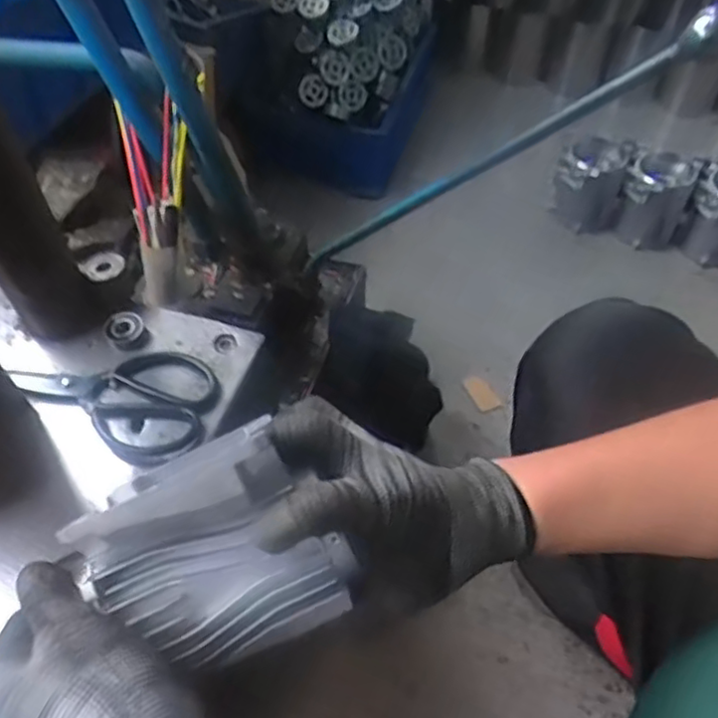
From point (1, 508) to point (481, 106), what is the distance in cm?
119.3

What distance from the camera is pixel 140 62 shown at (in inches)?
23.42

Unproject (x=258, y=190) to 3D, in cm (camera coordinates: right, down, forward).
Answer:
(-18.0, -29.4, 120.1)

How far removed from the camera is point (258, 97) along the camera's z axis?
3.804 feet

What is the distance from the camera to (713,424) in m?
0.41

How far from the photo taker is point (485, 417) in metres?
1.01

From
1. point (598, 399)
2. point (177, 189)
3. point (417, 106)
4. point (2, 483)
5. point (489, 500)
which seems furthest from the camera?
point (417, 106)

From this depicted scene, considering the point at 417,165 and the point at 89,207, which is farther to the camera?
the point at 417,165

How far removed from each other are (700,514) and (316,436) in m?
0.23

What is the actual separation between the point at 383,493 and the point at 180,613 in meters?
0.12

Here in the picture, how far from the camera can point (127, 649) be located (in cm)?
29.8

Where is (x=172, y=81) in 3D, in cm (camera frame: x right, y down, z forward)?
(-15.2, -22.3, 55.4)

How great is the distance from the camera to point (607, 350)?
0.52 m

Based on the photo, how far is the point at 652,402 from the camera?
1.720 ft

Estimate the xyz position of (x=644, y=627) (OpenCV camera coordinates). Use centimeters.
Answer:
(22.2, 20.9, 51.6)

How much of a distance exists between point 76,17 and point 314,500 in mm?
439

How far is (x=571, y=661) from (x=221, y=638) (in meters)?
0.60

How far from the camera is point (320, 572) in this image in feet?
1.14

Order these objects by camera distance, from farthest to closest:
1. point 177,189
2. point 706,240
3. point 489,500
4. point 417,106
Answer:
point 417,106, point 706,240, point 177,189, point 489,500

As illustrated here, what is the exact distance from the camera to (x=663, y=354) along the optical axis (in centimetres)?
51.2

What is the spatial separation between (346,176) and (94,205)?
627 mm

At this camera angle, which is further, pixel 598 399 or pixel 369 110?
pixel 369 110

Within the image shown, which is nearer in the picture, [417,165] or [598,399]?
[598,399]
